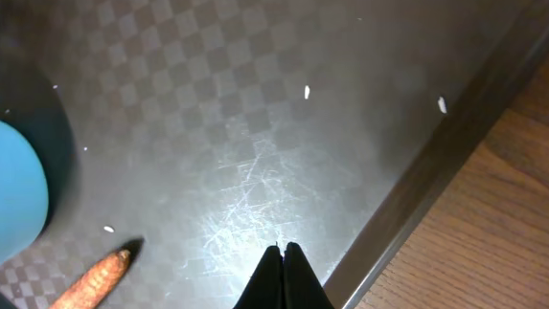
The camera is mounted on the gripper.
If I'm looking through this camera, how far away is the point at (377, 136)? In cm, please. 14.7 cm
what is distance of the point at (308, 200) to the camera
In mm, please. 162 mm
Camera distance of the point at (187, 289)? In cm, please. 19.4 cm
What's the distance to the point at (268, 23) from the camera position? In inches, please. 6.1 in
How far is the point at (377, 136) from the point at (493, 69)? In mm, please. 55 mm
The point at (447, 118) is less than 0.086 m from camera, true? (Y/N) N
